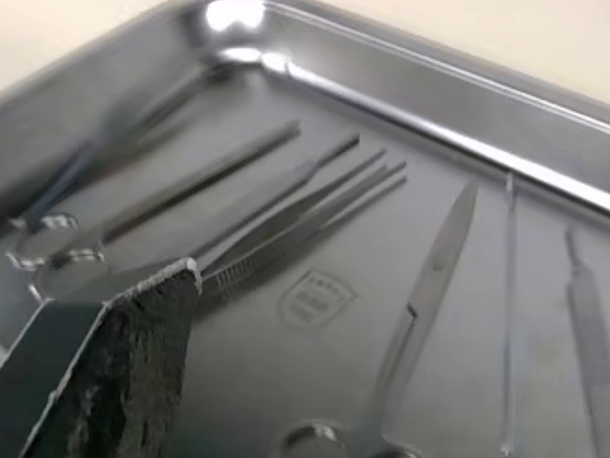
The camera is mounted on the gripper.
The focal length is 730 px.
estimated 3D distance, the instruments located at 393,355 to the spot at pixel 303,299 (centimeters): 4
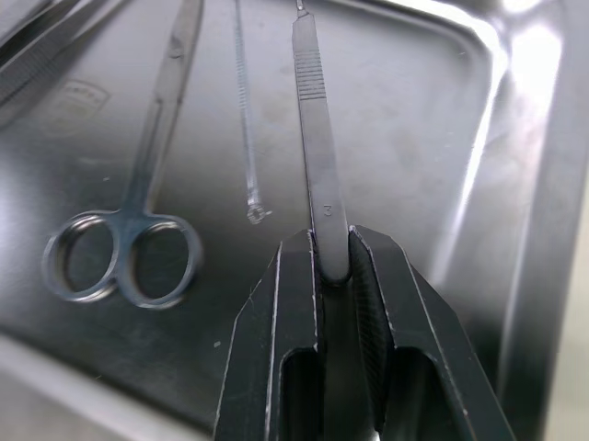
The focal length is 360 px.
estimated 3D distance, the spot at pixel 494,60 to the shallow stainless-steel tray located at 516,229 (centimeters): 7
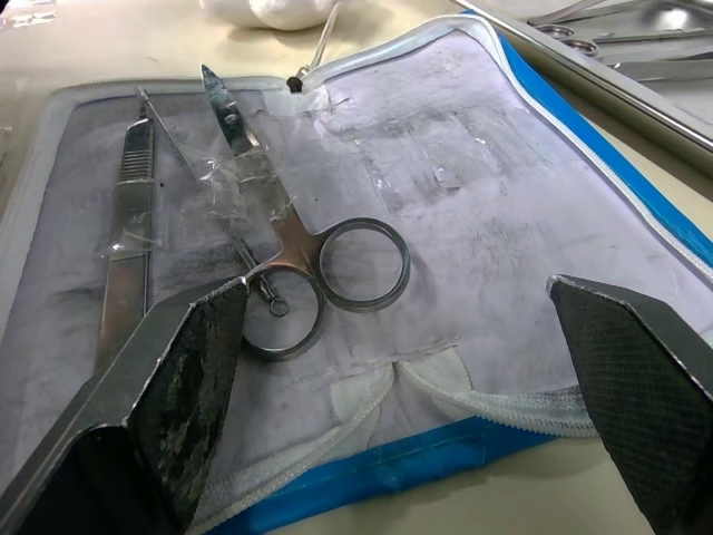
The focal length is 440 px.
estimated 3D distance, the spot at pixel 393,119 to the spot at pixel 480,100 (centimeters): 3
